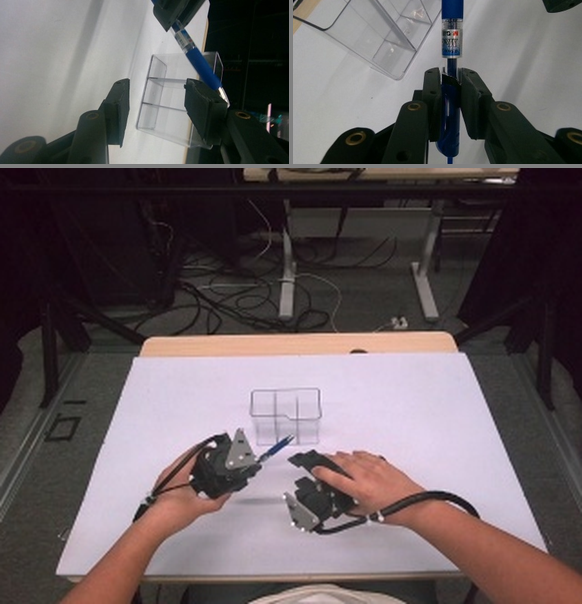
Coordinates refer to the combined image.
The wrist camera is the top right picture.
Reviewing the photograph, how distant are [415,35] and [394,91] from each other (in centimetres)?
7.1

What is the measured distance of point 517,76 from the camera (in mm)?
164

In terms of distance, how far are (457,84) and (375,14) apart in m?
0.09

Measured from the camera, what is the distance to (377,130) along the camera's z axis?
0.19 m

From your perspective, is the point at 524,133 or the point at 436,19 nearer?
the point at 524,133

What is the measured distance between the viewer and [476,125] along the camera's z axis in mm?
79

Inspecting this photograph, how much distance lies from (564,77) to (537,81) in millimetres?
23

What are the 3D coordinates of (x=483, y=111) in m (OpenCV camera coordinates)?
(0.022, 0.014, 0.078)

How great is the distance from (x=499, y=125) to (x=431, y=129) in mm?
30

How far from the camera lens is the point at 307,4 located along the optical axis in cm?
13.9

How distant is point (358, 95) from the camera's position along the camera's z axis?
8.34 inches

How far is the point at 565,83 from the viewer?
15.0cm

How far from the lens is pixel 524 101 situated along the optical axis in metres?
0.15

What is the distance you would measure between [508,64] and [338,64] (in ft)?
0.76

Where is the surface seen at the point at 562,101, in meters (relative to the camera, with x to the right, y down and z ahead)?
(0.113, 0.017, 0.146)

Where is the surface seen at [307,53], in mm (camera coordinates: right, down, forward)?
(-213, -47, 267)

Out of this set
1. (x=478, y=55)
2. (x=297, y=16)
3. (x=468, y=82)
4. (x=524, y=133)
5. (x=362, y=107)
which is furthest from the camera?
(x=362, y=107)

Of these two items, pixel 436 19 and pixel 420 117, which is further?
pixel 436 19

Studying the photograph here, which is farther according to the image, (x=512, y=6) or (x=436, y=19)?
(x=436, y=19)

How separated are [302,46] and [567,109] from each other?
379mm

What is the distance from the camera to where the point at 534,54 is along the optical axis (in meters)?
0.17

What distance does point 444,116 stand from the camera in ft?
0.31

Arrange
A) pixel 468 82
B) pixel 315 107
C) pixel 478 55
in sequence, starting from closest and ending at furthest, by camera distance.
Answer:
pixel 468 82
pixel 478 55
pixel 315 107
